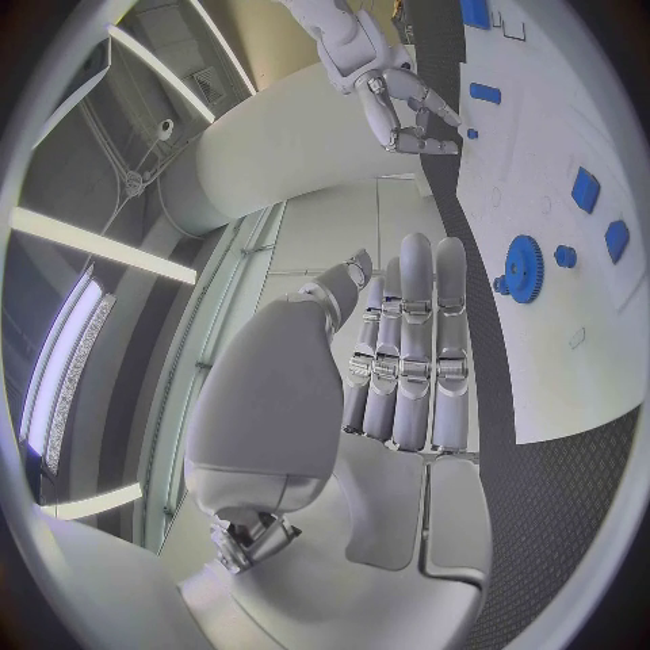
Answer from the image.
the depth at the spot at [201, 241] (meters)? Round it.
Approx. 1.73m

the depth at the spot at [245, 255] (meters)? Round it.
Approx. 1.97m

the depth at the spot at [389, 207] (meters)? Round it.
Approx. 1.33m

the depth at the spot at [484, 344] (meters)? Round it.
Approx. 0.26m

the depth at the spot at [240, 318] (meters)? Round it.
Approx. 1.57m

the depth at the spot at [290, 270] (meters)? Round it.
Approx. 1.39m

